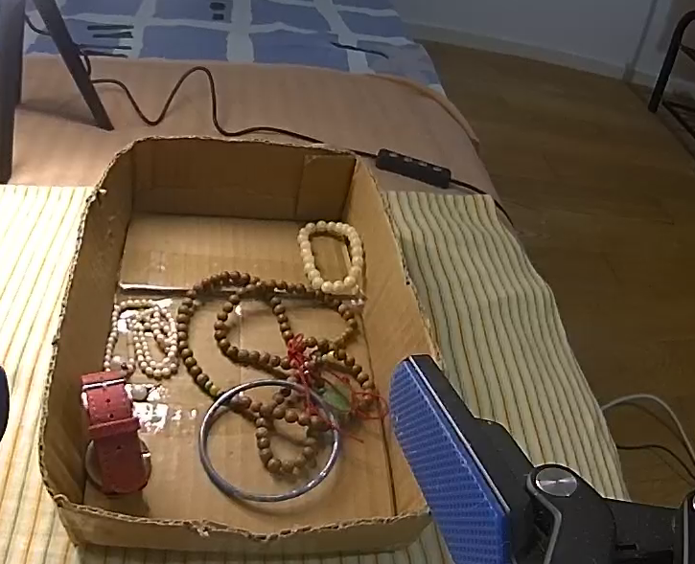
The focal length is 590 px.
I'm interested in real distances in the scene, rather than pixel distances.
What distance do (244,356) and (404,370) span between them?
22.3 cm

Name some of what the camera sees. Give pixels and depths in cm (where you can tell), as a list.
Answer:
- shallow cardboard box (116, 512)
- long brown bead string (260, 335)
- black tripod (10, 67): 38.3 cm
- red watch (113, 431): 22.2 cm
- pearl strand (150, 340)
- cream bead bracelet (332, 256)

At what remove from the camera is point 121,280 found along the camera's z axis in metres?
0.35

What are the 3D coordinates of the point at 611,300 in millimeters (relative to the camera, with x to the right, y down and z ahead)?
(492, 46, 1016)

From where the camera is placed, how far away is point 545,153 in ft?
4.48

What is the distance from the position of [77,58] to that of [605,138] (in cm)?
145.1

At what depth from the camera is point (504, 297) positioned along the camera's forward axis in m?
0.42

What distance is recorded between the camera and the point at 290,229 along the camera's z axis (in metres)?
0.42

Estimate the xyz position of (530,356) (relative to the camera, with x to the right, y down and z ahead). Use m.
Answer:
(0.127, 0.053, 0.392)

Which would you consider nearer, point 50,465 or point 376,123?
point 50,465

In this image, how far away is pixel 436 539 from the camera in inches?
11.23

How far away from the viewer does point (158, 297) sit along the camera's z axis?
349 millimetres

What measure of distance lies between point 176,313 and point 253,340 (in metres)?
0.05

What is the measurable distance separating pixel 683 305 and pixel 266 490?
105.3cm

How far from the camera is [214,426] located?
0.30 metres

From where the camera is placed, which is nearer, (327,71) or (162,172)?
(162,172)

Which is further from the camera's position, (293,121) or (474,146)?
(474,146)

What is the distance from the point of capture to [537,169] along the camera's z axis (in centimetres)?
130.4
